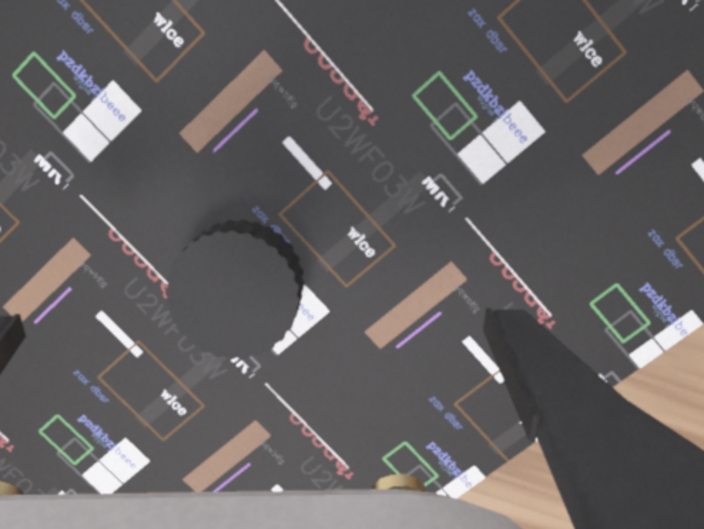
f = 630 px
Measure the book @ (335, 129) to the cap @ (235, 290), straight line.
1.6 inches
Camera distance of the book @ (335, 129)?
5.2 inches
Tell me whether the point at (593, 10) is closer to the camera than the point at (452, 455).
Yes
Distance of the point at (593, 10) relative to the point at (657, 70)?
0.7 inches
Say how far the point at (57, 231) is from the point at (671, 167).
5.3 inches
